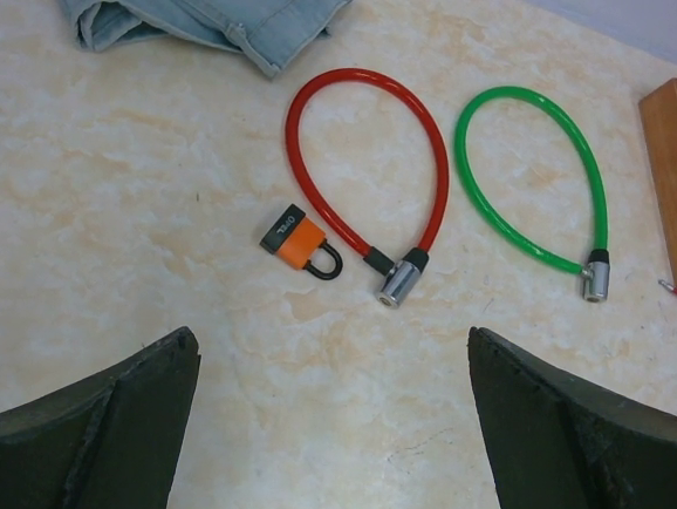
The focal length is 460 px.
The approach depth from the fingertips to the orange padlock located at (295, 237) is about 203 mm.
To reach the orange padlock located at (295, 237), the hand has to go left.
